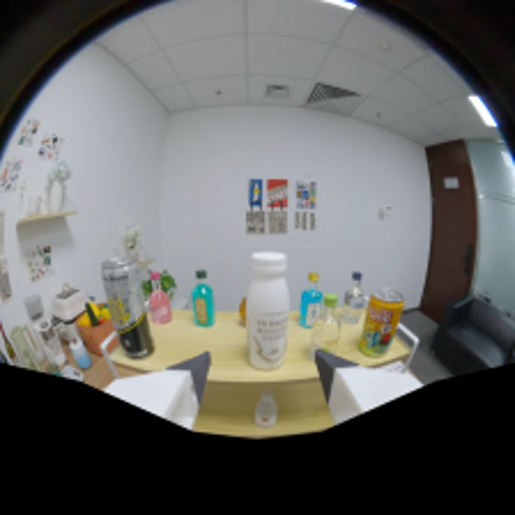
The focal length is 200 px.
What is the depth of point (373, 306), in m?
0.234
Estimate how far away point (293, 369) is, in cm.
23.5
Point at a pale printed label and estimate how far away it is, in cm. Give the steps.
Pixel: (270, 336)
Opposite edges: (251, 340), (286, 340)
Span in the image = 286 - 251 = 35 px
Real span ≈ 4.2 cm
Depth = focal length × real span / span in the image = 200 × 4.2 / 35 = 24.0 cm
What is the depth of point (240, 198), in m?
1.962
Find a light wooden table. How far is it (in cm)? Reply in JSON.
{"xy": [219, 350], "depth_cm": 27.4}
